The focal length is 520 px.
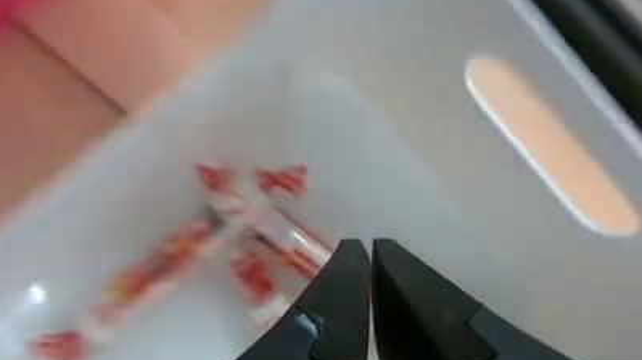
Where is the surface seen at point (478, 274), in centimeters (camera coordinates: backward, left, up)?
(-17.8, -5.4, -3.2)

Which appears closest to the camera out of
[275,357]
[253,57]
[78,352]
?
[275,357]

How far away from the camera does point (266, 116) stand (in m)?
0.173

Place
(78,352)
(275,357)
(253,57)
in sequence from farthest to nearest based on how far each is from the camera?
(253,57) > (78,352) > (275,357)

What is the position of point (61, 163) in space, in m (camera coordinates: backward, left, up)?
(-0.162, 0.080, 0.005)

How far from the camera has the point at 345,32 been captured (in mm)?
181

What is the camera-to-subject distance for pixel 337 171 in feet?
0.569

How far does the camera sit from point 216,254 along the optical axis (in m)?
0.162

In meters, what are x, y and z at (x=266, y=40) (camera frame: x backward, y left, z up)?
(-0.178, 0.018, 0.047)

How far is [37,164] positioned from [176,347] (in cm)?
7.0

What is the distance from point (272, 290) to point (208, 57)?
0.079m

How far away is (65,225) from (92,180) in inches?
0.61

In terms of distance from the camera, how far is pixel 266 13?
0.180 m

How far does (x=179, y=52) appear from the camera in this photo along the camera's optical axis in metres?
0.173

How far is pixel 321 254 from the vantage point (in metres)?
0.164

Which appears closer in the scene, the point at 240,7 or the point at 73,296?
the point at 73,296

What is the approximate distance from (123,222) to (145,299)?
0.024 meters

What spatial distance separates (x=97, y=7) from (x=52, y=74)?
0.026 metres

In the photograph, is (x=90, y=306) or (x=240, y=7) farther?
(x=240, y=7)

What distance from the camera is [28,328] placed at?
0.496 feet

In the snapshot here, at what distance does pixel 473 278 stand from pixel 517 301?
0.71 inches

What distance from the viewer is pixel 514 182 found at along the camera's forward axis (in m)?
0.184

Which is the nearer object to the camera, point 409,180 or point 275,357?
point 275,357
